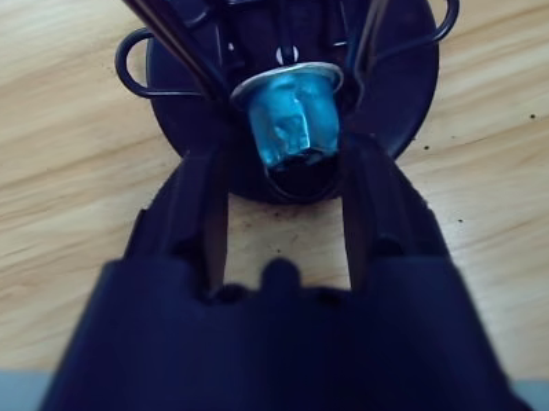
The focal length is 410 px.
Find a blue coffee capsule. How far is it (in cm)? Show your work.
Pixel: (291, 127)
Edges: (281, 68), (312, 163)
Apparent size = sqrt((312 - 281)**2 + (163 - 68)**2) = 100 px
True size ~ 3.0 cm
Depth = focal length * true size / apparent size = 410 * 3.0 / 100 = 12.3 cm
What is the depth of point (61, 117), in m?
0.168
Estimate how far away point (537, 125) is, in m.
0.151
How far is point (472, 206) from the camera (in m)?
0.150
